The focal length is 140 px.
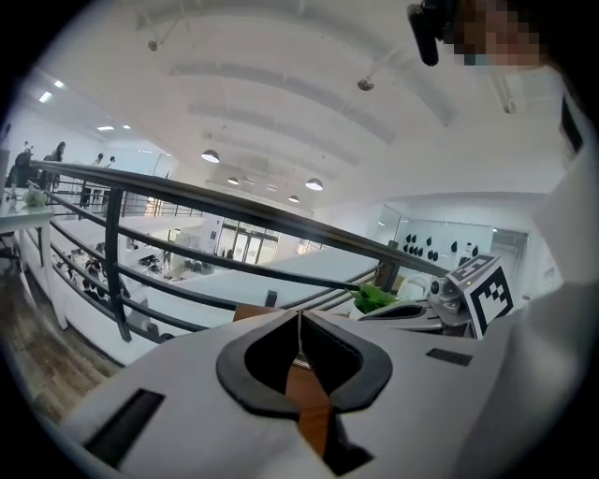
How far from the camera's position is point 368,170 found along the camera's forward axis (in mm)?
3637

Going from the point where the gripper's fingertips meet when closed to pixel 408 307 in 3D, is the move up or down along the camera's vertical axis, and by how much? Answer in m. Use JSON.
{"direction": "down", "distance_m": 0.046}

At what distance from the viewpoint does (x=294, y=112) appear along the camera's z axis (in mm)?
2786

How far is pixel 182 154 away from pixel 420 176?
264.06 inches

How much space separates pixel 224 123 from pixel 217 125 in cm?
30.6

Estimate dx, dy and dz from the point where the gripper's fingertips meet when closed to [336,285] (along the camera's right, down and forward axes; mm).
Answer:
(167, 161, 523)

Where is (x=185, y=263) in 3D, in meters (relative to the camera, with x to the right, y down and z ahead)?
(-5.423, 1.120, 5.678)

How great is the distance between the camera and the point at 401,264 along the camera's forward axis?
27.37 inches

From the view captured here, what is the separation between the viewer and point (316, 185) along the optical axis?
3841 millimetres

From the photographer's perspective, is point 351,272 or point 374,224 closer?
point 351,272

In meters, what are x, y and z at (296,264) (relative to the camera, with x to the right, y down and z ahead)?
(-0.045, 0.385, 2.215)

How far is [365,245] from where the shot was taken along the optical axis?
59.9 cm

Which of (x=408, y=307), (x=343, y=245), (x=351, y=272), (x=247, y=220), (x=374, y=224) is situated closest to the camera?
(x=408, y=307)

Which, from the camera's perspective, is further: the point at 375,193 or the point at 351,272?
the point at 375,193

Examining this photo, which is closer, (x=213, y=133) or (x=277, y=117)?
(x=277, y=117)

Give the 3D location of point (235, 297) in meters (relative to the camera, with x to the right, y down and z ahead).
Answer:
(-0.963, 0.880, 1.950)

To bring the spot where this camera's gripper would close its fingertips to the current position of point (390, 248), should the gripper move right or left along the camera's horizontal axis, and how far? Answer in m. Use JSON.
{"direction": "right", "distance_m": 0.467}

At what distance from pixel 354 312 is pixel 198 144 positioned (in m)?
6.410

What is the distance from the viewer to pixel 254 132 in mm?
3720

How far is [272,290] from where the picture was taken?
2.149 metres

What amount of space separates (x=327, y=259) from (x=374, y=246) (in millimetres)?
1798

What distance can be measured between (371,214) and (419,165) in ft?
5.848

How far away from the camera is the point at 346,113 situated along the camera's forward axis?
2.427 m

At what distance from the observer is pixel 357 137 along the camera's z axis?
3025mm

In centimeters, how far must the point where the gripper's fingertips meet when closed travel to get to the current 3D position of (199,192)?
50.2

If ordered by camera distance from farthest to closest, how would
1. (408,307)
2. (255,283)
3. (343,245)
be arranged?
(255,283) → (343,245) → (408,307)

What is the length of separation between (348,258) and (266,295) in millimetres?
1601
